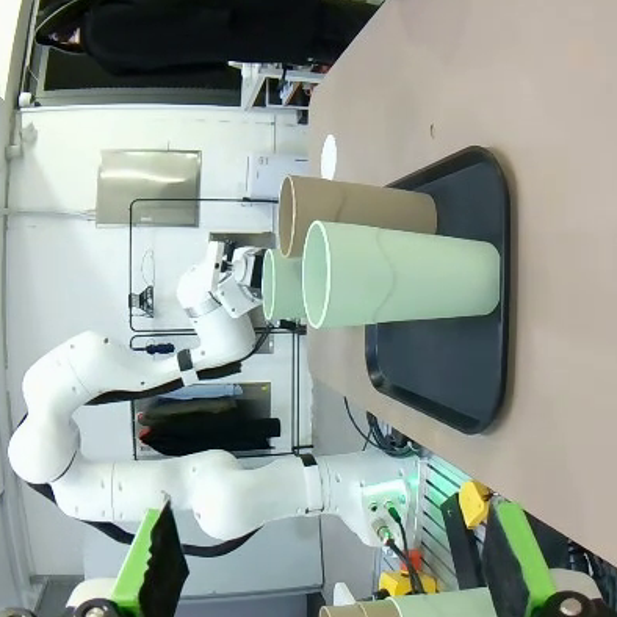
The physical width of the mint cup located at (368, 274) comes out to 7 centimeters.
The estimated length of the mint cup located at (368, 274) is 17 centimeters.
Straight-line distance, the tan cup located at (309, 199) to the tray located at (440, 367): 22 centimeters.
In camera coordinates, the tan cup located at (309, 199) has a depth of 54 centimeters.
